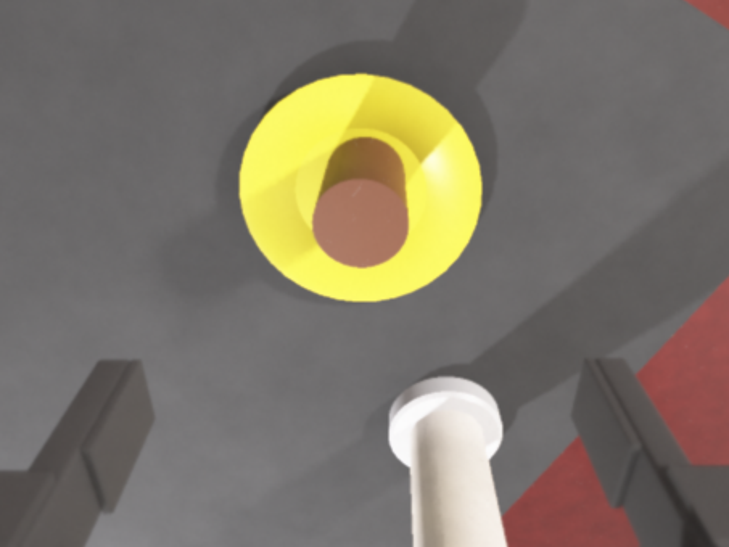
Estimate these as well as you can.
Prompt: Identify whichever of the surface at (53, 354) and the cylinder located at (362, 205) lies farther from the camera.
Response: The surface at (53, 354) sits farther back.

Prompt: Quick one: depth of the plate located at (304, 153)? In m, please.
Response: Depth: 0.353 meters.

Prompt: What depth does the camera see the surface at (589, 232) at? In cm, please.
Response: Roughly 37.8 centimeters from the viewpoint.

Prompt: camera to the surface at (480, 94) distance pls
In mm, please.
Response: Somewhere near 336 millimeters.

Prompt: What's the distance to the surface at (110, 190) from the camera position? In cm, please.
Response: Maybe 37.5 centimeters.

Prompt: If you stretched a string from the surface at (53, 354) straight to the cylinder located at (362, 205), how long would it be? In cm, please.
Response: Around 30.2 centimeters.

